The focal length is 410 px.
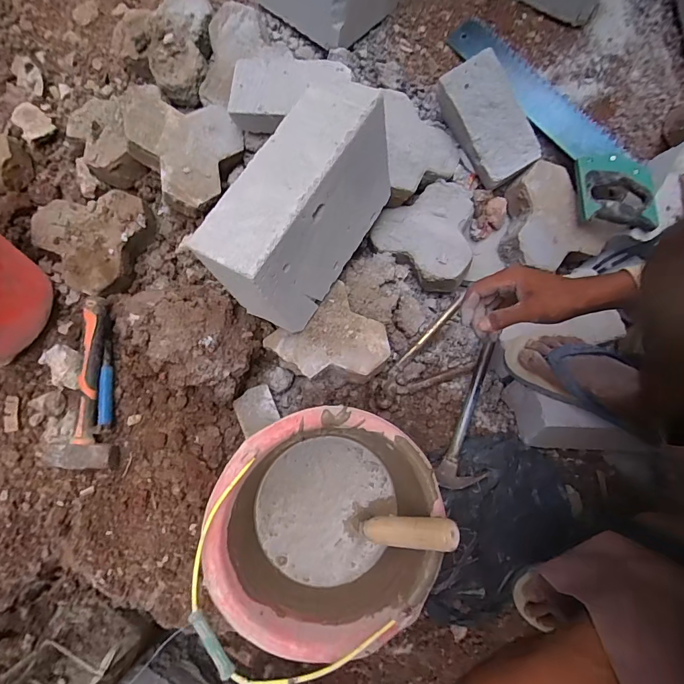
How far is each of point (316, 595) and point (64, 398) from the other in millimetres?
531

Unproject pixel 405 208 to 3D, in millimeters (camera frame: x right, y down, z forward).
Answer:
(119, -249, 760)

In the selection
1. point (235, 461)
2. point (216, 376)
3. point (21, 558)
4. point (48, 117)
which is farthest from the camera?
point (48, 117)

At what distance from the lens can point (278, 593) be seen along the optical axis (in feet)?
1.831

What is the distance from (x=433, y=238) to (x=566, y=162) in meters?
0.291

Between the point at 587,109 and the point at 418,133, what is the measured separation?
1.094 feet

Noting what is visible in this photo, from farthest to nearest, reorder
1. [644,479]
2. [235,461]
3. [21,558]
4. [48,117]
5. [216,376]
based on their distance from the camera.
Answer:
[48,117] > [21,558] > [644,479] > [216,376] > [235,461]

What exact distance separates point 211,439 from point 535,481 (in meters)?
0.537

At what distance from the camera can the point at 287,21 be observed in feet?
2.496

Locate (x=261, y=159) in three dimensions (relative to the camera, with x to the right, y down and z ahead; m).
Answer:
(-0.102, -0.229, 0.510)

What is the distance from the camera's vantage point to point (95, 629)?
0.818 metres

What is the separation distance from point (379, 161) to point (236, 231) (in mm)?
260

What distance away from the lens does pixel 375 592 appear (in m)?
0.540

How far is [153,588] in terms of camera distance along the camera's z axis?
2.335ft

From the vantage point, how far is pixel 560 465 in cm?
69.9

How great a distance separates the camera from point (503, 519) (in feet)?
2.219

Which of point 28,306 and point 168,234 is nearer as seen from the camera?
point 28,306

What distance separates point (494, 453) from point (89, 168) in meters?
0.876

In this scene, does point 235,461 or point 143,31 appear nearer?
point 235,461

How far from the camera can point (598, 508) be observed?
0.685 metres

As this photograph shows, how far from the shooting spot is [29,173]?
2.598 ft

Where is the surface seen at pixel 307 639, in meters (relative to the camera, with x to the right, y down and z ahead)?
(-0.042, 0.359, 0.490)

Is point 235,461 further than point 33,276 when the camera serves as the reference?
No
